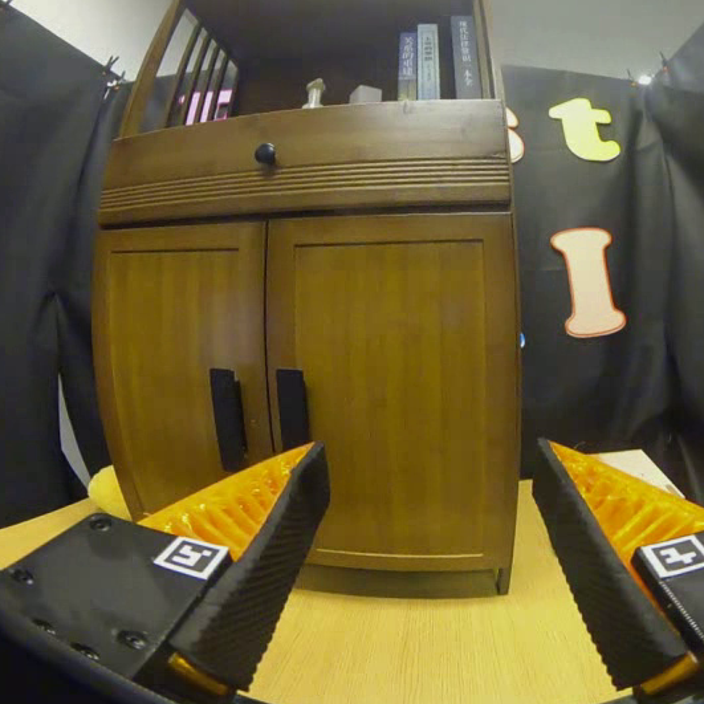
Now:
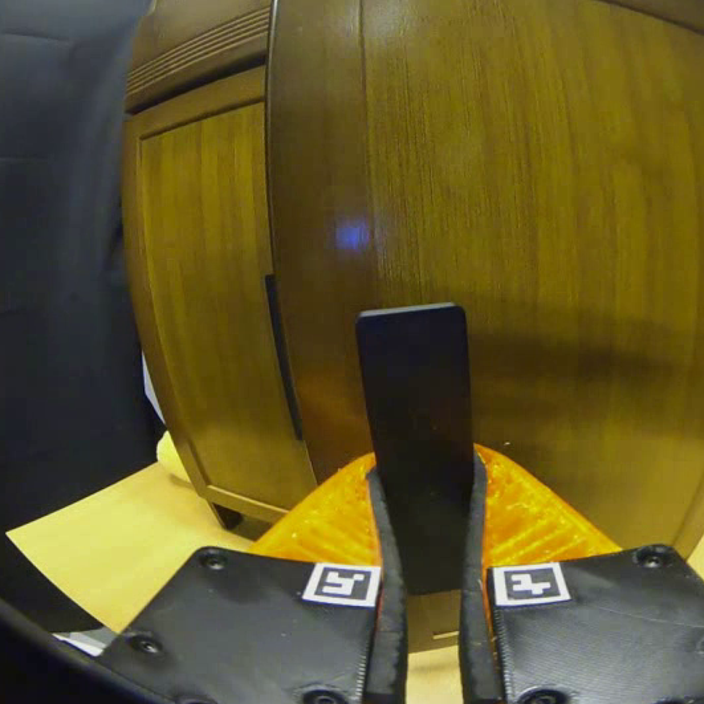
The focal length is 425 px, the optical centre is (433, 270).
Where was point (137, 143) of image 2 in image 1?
[108, 254]
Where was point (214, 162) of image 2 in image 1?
[171, 285]
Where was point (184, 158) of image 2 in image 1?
[147, 276]
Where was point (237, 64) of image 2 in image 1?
[192, 218]
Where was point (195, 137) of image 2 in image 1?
[157, 264]
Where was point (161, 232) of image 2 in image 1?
[124, 326]
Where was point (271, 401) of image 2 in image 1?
[198, 450]
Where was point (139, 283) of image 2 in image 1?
[103, 358]
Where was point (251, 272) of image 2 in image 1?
[192, 364]
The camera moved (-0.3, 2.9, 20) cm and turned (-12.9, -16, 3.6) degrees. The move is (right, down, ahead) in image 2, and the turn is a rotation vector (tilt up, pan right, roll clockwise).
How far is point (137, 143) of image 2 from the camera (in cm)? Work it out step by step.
In image 1: (108, 254)
Lens distortion: too large to triangulate
Estimated depth ≈ 32.7 cm
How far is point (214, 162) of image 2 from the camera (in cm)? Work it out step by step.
In image 1: (171, 285)
Lens distortion: too large to triangulate
Estimated depth ≈ 30.5 cm
